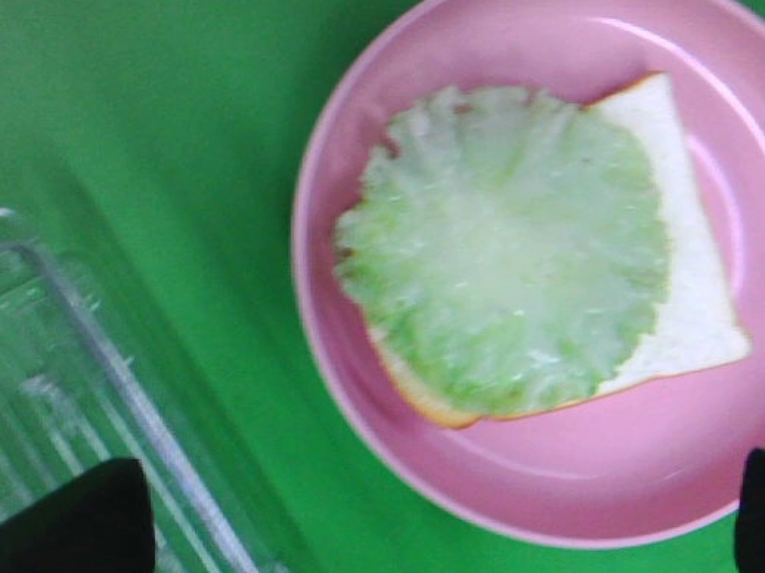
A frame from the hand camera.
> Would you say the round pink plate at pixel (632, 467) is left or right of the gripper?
From what I can see, right.
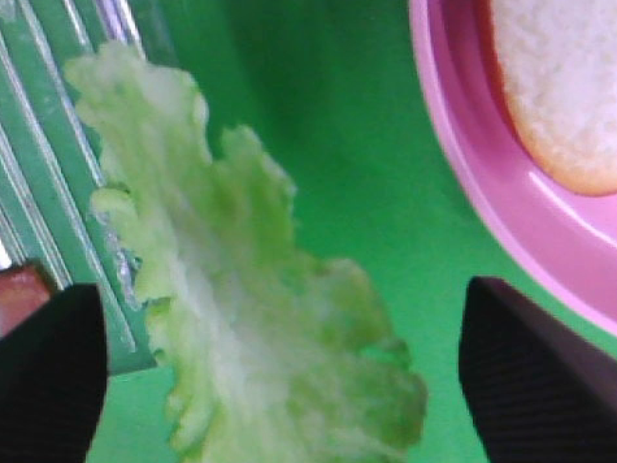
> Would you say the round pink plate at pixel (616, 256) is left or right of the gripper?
From what I can see, right.
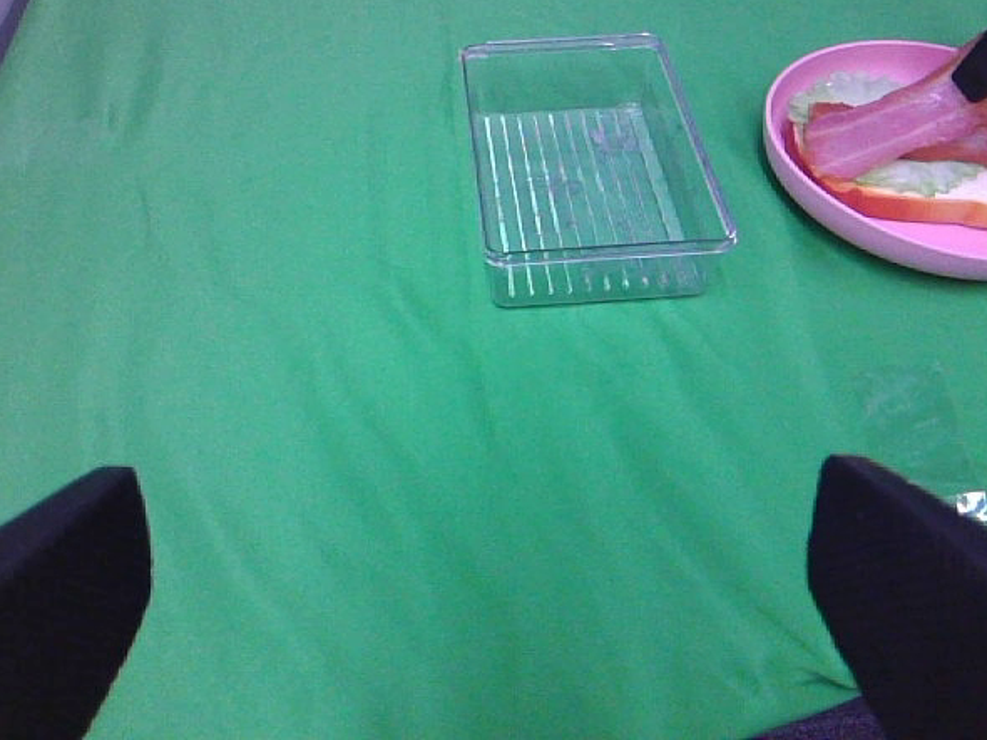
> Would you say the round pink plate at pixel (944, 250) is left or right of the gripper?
From what I can see, right.
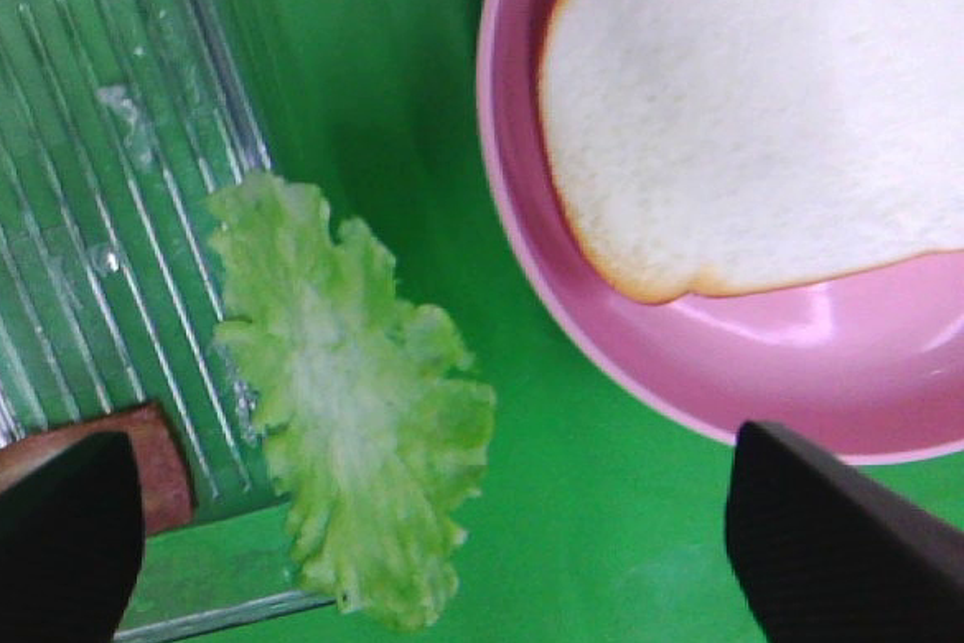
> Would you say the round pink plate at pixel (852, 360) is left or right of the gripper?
From what I can see, right.
